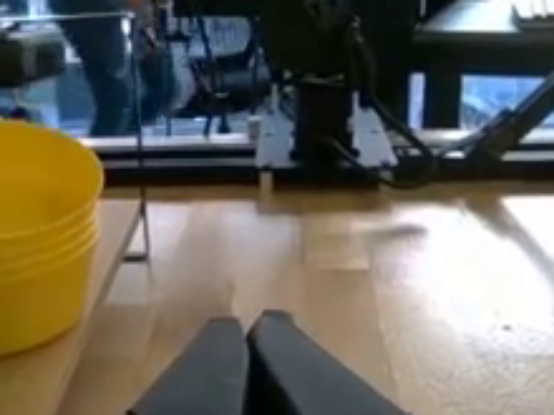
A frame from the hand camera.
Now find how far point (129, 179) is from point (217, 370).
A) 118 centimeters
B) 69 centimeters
B)
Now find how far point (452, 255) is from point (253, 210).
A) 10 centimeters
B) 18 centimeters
B)
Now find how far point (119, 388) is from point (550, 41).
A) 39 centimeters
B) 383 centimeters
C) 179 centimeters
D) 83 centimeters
D)
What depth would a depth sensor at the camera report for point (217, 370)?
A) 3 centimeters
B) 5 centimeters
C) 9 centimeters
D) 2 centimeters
C)
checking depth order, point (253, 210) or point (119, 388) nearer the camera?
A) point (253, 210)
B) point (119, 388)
B)
